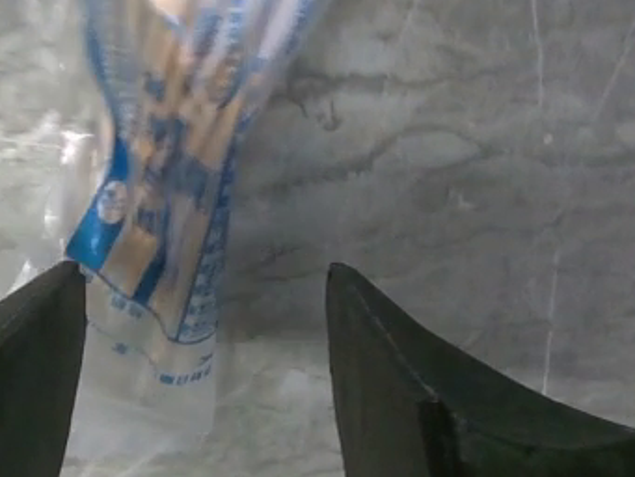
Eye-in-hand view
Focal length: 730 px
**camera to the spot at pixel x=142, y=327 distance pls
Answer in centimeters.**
15.3 cm

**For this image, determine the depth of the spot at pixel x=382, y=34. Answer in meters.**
0.141 m

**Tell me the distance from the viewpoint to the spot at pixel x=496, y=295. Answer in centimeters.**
16.4 cm

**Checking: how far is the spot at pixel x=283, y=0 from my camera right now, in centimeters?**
12.9 cm

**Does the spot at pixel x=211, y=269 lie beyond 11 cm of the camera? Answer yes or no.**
yes

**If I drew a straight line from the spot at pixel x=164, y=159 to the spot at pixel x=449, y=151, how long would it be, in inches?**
2.3 in

